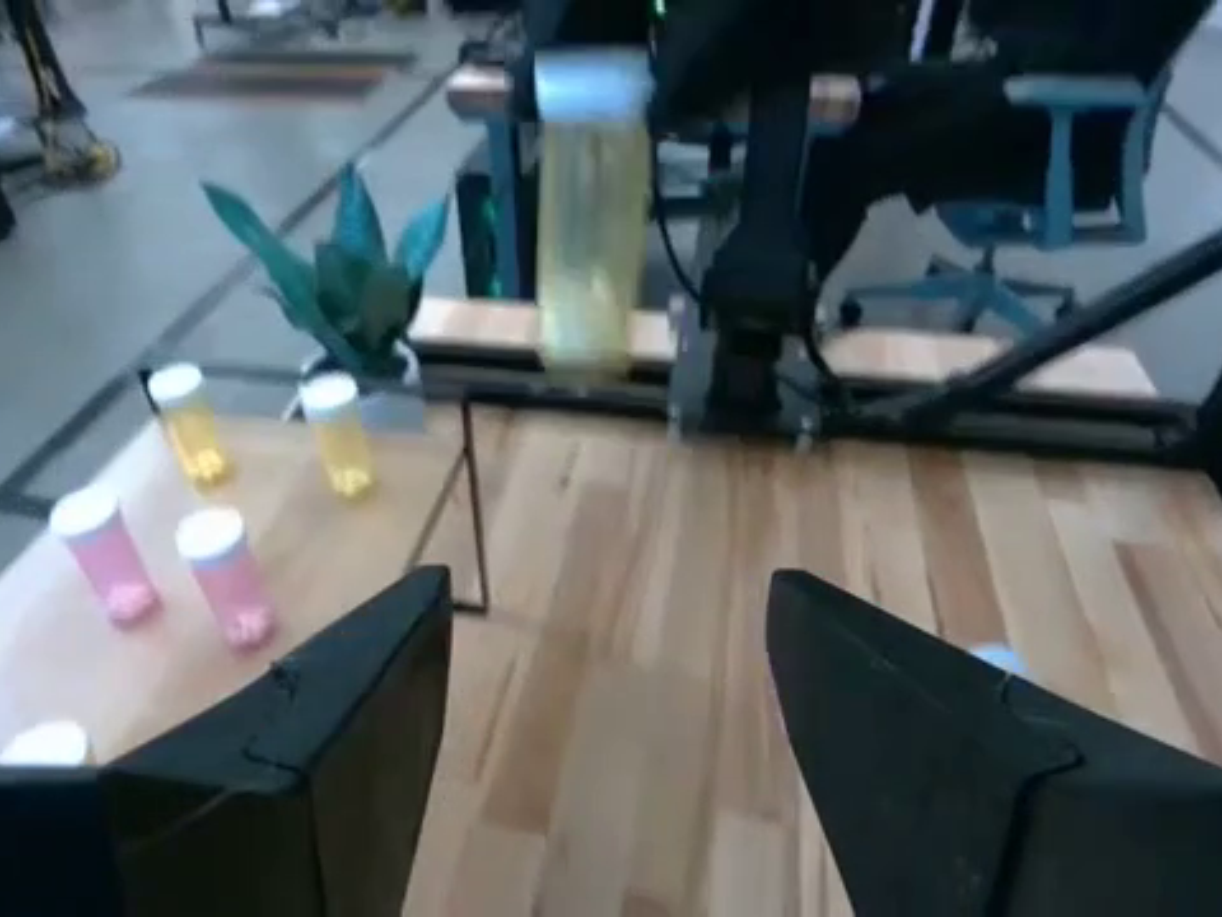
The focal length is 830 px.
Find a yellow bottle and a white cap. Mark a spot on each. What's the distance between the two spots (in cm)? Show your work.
Yellow bottle: pixel (179, 380), depth ≈ 42.6 cm
White cap: pixel (215, 526), depth ≈ 33.7 cm
Difference across the image ≈ 8.8 cm
Depth difference = 42.6 - 33.7 = 8.9 cm
Straight-line distance = √(difference across the image² + depth difference²) = √(8.8² + 8.9²) = 12.5 cm
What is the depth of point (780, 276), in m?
0.622
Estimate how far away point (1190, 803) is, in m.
0.047
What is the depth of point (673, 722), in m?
0.495
